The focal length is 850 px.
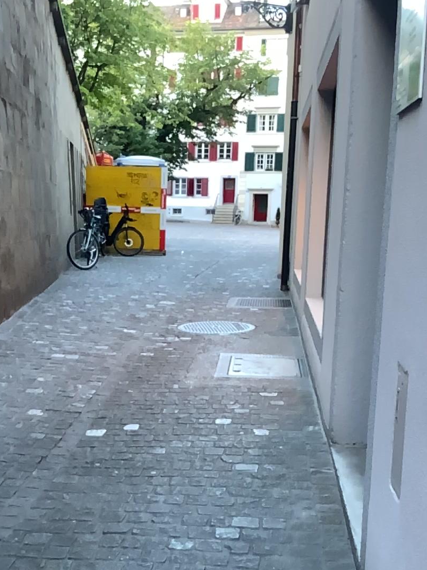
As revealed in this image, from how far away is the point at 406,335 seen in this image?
83.2 inches

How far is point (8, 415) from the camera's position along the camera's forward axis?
4521 mm

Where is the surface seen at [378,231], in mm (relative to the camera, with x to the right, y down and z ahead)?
(644, -203, 3404)

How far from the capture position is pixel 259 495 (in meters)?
3.45

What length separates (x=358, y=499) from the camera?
10.2 ft

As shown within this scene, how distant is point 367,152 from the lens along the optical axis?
369cm

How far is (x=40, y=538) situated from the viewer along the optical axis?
9.85 feet

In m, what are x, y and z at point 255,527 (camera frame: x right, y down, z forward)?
(0.16, 0.90, 3.12)

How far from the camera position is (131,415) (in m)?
4.58

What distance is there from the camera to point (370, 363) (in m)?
3.29

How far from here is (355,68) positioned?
3854 mm
